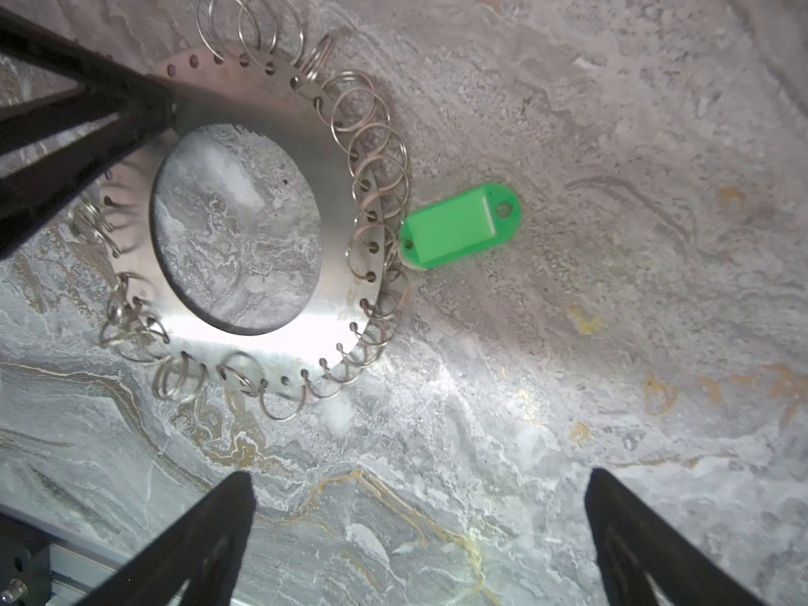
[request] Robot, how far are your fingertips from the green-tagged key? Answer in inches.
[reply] The green-tagged key is located 3.5 inches from the end effector's fingertips.
